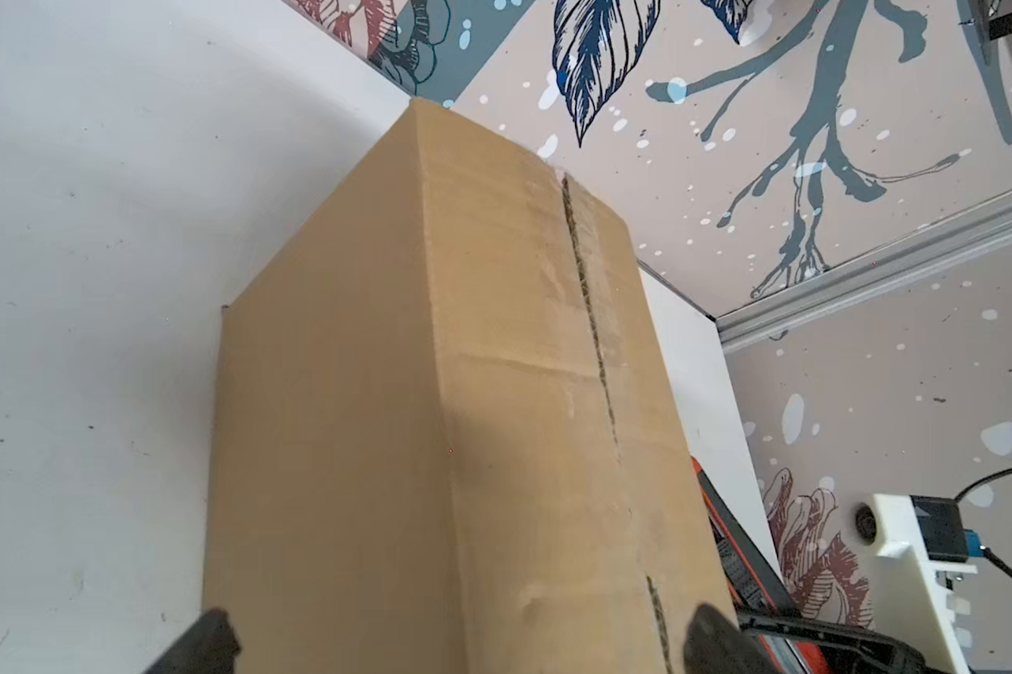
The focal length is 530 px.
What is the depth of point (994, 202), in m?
0.618
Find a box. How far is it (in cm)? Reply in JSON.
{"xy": [462, 552], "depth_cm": 12.2}
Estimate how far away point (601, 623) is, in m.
0.139
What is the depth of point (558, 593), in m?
0.134
